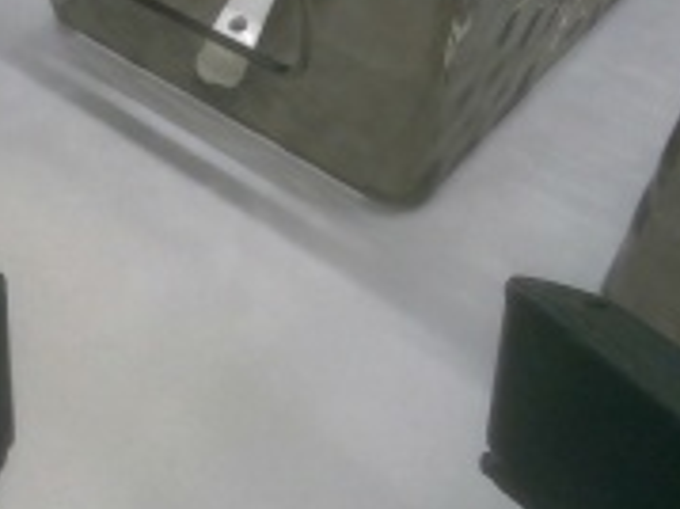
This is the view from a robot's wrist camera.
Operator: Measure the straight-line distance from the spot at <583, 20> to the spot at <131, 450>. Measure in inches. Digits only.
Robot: 7.1
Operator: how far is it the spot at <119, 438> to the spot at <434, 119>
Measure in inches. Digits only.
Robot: 4.2
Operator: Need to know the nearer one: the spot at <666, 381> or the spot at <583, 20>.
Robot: spot at <666, 381>
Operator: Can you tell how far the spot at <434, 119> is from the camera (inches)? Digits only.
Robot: 8.1
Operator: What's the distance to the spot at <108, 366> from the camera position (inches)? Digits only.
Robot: 7.8
